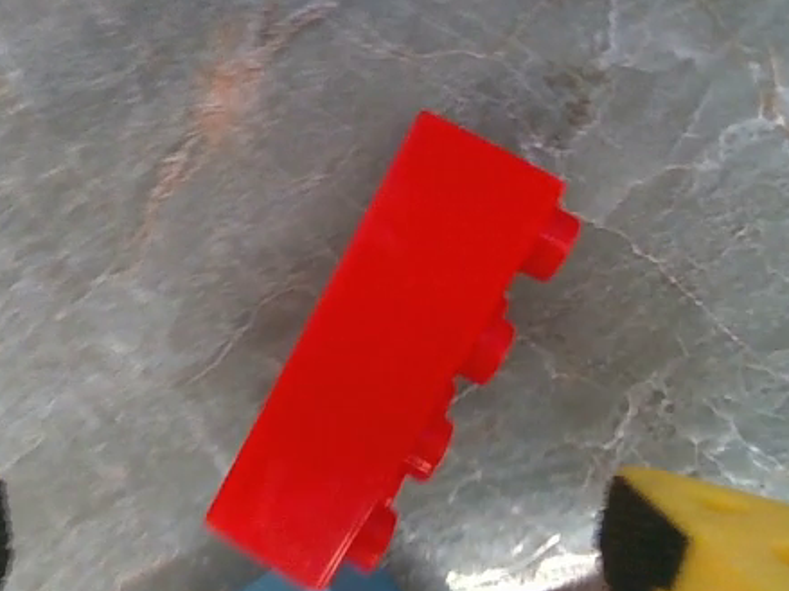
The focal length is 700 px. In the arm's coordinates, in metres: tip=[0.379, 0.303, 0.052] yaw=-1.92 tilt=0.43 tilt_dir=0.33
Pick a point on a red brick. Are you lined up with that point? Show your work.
Red brick: pixel (392, 349)
Going straight down, the gripper lands at: (303, 498)
Offset right in the picture ≈ 0.012 m
Offset up in the picture ≈ 0.022 m
Picture right, in the arm's axes = (cos(yaw), sin(yaw)) = (cos(-1.92), sin(-1.92)) = (-0.342, -0.940)
Picture up, in the arm's axes = (-sin(yaw), cos(yaw)) = (0.940, -0.342)
Move = offset right × picture right + offset up × picture up = 0.012 × (-0.342, -0.940) + 0.022 × (0.940, -0.342) = (0.017, -0.019) m
New position = tip + move = (0.379, 0.303) + (0.017, -0.019) = (0.396, 0.284) m
Distance to move = √(0.017² + (-0.019)²) = 0.025 m
Lined up (within 0.02 m)? 0.025 ≥ 0.02, so no
